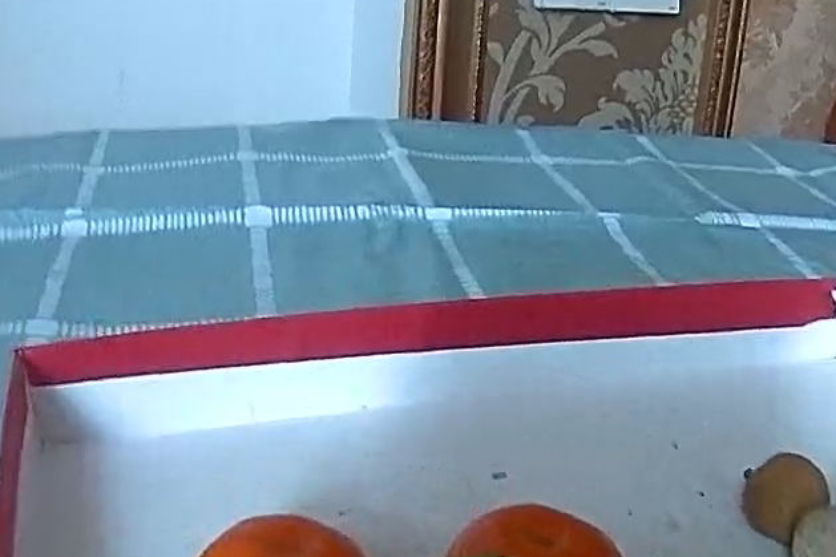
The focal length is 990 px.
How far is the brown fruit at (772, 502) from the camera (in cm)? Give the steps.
Actual size ~ 2.6 cm
Endpoints: (750, 525), (812, 463)
Apparent size = sqrt((812 - 750)**2 + (525 - 463)**2) = 88 px
Depth = focal length * actual size / apparent size = 990 * 2.6 / 88 = 29.2 cm
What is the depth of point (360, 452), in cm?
30.1
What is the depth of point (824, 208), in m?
0.57
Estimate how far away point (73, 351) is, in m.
0.28
